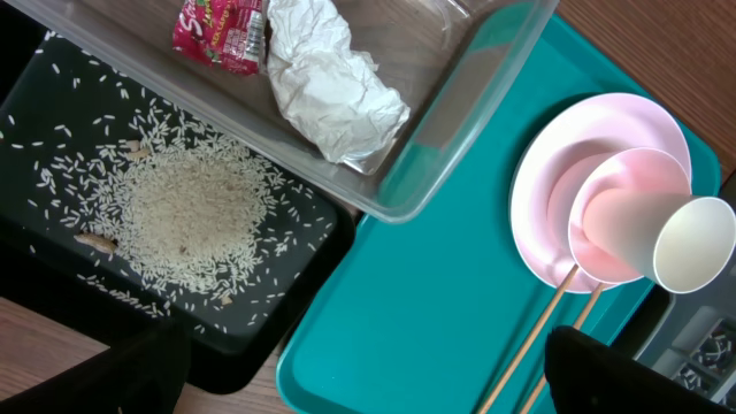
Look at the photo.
Prompt: Check whether the end effector's approach axis comes within 36 mm of the white tissue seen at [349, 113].
Response: Yep.

Prompt: What's the distance from my viewpoint to the smaller pink dish seen at [639, 168]? Roughly is fine.
Response: 330 mm.

Prompt: what move, relative to the hand itself, reaches the red snack wrapper
Roughly is fine.
Response: Left by 104 mm, up by 70 mm, forward by 215 mm.

Prompt: How far across, left or right, is the cup seen at [665, 231] from the jaws? Roughly is fine.
Response: Right by 216 mm.

Prompt: If I wanted my jaws lined up with the smaller pink dish seen at [639, 168], how far would I slide sideways? Roughly is fine.
Response: Right by 242 mm.

Prompt: Along the approach direction, how far is the cup seen at [665, 231] past the fingertips? Roughly is fine.
Response: 164 mm.

Prompt: From the fingertips, how far forward (along the gripper axis) is the plate seen at [612, 122]? Roughly is fine.
Response: 258 mm.

